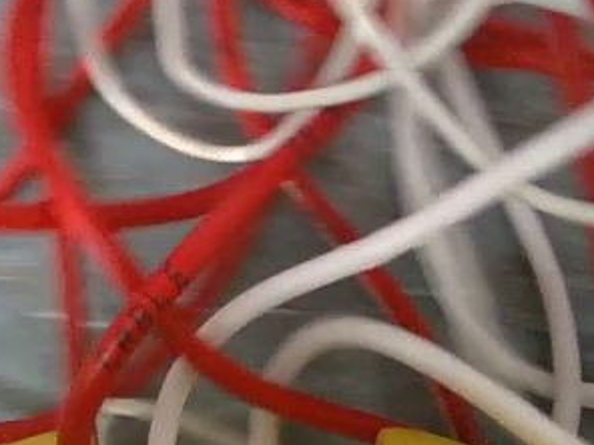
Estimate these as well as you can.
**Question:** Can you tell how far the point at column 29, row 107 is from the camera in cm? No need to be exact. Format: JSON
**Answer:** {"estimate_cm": 10}

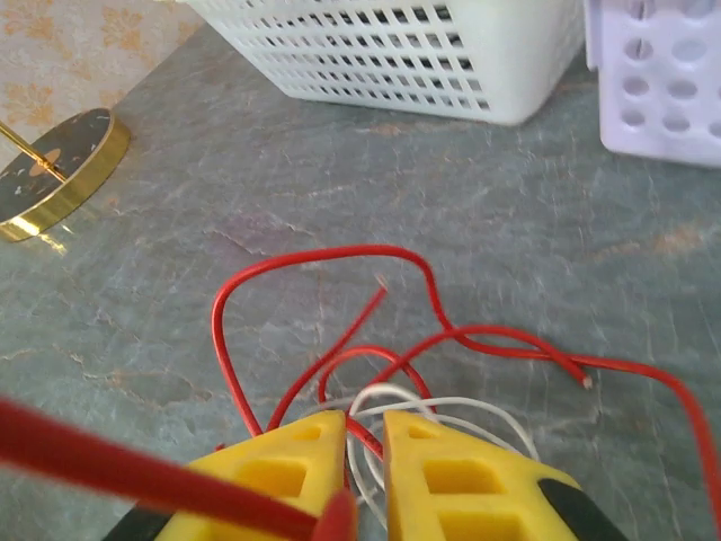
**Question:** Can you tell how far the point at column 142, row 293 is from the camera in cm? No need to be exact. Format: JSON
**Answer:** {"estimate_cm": 27}

